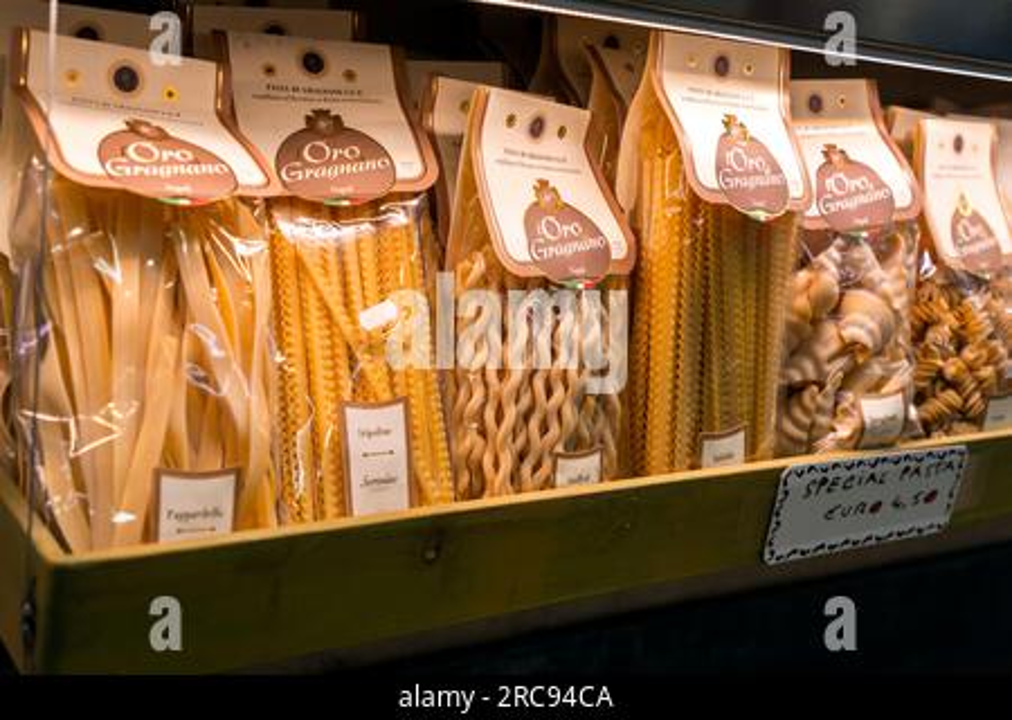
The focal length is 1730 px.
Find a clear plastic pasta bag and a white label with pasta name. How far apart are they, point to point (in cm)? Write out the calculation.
Clear plastic pasta bag: pixel (707, 253), depth ≈ 110.2 cm
White label with pasta name: pixel (378, 457), depth ≈ 97.7 cm
Offset in the image plane ≈ 23.5 cm
Depth offset = 110.2 − 97.7 = 12.5 cm
Straight-line distance = √(offset in the image plane² + depth offset²) = √(23.5² + 12.5²) = 26.6 cm
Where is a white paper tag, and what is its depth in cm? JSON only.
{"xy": [862, 502], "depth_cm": 114.9}
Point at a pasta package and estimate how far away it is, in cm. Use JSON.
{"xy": [136, 302], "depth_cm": 92.7}
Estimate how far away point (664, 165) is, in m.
1.102
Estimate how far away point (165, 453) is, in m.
0.917
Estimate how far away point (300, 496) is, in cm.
97.3
